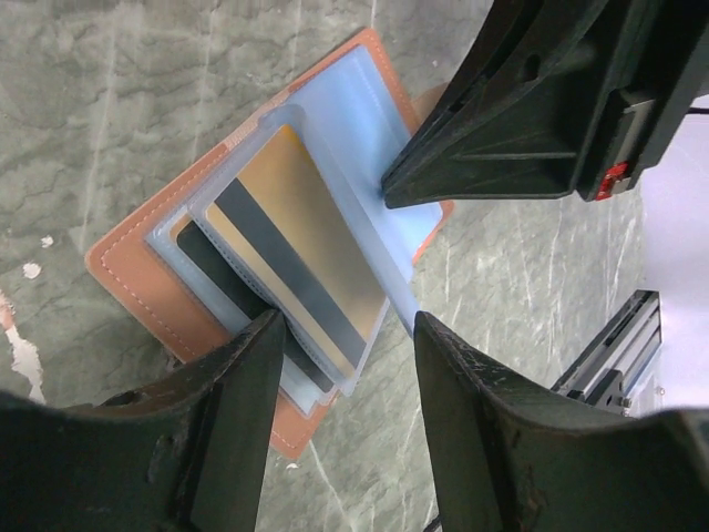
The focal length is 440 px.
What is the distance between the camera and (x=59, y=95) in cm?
12.1

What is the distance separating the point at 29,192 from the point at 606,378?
0.493 metres

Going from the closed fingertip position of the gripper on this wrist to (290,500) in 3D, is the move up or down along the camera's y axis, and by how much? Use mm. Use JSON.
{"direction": "down", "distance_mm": 79}

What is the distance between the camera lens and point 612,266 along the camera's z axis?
0.453 metres

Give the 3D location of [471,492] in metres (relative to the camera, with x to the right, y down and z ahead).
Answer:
(0.021, 0.040, 0.077)

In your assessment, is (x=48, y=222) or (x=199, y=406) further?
(x=48, y=222)

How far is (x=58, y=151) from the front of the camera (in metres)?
0.121

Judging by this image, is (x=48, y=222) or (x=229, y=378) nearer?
(x=229, y=378)

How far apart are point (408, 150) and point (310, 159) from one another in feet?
0.153

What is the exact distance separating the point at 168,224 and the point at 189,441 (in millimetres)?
87

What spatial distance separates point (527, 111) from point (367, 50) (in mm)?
79

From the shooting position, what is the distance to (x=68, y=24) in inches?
4.80

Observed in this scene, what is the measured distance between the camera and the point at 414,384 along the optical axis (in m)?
0.234

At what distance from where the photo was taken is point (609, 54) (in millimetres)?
134

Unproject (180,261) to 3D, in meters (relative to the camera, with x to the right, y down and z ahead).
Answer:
(-0.054, -0.002, 0.135)

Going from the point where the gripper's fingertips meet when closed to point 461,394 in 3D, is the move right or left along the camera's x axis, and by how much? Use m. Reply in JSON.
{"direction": "right", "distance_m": 0.020}

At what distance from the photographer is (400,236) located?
0.686ft

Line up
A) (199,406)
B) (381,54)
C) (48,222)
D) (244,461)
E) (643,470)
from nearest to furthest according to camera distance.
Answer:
(643,470) → (199,406) → (244,461) → (48,222) → (381,54)

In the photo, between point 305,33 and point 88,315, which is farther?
point 305,33

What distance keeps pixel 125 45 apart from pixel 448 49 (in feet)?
0.574

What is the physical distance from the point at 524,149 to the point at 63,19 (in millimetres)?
160

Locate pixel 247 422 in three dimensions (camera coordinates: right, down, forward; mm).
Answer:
(-23, 34, 96)

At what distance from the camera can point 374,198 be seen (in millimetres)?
196

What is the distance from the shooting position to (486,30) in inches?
6.28

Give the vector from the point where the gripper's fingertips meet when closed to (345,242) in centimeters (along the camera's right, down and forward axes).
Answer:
(-0.5, -3.0, 2.8)

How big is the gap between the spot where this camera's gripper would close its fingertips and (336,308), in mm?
25

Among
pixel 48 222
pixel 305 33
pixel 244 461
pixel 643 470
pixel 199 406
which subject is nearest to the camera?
pixel 643 470
